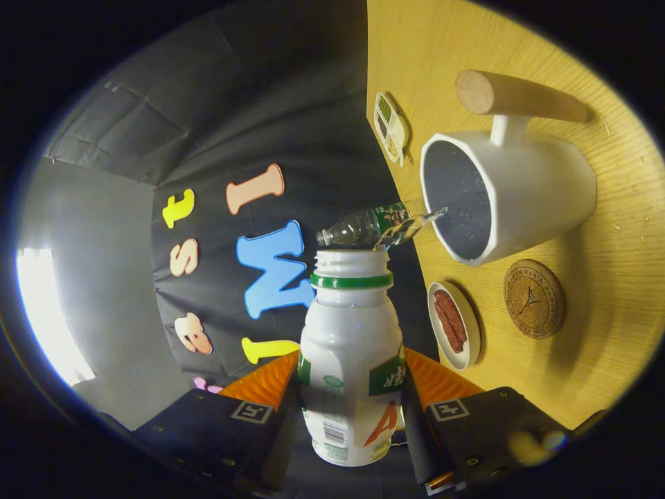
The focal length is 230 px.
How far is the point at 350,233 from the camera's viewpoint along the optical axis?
0.40 m

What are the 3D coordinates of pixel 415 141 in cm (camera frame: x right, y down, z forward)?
(15.5, -24.5, 37.4)

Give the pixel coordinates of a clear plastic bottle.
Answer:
[359,227]

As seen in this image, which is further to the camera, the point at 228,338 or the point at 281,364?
the point at 228,338

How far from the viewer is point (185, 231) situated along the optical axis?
2.862 feet

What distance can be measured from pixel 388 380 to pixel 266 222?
2.561 feet

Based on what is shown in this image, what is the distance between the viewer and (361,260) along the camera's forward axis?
0.10 m

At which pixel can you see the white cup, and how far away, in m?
(528, 190), 0.072 m

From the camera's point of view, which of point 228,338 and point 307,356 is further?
point 228,338

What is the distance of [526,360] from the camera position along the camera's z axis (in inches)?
6.66

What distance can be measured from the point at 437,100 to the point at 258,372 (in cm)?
39.0

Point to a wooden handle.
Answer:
[521, 95]

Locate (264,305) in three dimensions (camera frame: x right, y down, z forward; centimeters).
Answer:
(-24.7, 22.9, 77.2)

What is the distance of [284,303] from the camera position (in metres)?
0.76

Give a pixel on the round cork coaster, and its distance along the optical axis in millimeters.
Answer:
(533,298), 156 millimeters

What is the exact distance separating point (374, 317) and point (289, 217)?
727 mm

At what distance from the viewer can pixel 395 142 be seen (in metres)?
0.46

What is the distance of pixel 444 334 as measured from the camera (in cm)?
45.6

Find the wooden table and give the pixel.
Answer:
(605,256)

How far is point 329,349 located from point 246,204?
83.9 centimetres

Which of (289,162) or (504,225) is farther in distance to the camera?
(289,162)

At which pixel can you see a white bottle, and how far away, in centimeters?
(350,326), 9.3 centimeters

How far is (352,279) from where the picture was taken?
96 mm
